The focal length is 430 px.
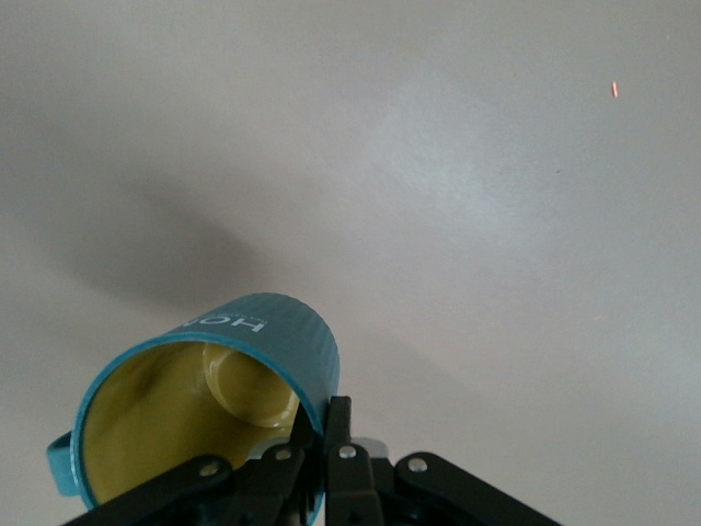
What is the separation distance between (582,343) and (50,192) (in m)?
0.470

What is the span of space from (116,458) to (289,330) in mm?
77

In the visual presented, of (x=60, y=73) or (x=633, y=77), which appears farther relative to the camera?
(x=633, y=77)

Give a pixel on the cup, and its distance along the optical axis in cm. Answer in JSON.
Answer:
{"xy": [236, 378], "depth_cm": 22.4}

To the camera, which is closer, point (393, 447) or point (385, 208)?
point (385, 208)

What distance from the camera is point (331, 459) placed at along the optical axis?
115 millimetres

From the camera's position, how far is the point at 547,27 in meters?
0.323

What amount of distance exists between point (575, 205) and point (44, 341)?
46.6 cm

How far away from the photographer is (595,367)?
1.299 ft

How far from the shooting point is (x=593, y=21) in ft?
1.064

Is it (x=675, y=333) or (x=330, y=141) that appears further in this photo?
(x=675, y=333)

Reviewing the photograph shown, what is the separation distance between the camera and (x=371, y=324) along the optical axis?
1.219ft

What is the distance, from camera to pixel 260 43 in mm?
313

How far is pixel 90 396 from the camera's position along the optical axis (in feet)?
0.445

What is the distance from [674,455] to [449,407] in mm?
244

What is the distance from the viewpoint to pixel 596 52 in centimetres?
33.0

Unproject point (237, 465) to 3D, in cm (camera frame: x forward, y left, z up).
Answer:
(18.8, 5.2, -9.0)

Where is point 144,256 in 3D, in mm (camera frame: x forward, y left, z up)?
(345, 171, 6)
